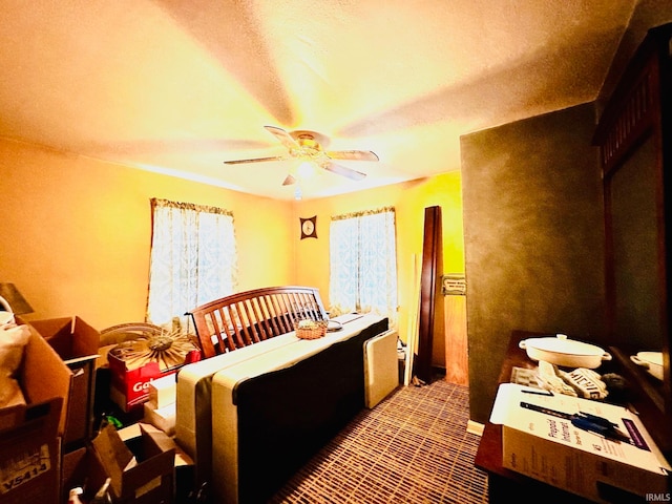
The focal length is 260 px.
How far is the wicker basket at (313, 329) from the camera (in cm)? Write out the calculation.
Edge pixels: (294, 329), (327, 329)
True size ≈ 26.8 cm
Apparent size = 327 - 294 = 33 px
Depth = focal length · true size / apparent size = 260 · 26.8 / 33 = 211.2 cm
